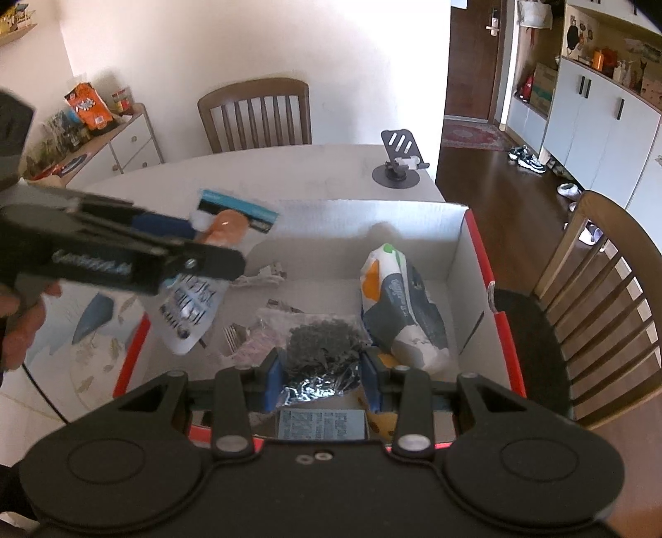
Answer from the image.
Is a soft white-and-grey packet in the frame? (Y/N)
Y
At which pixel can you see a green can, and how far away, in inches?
no green can in this image
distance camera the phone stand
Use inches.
17.6 inches
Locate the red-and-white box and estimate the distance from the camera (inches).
x=476, y=265, 9.6 inches
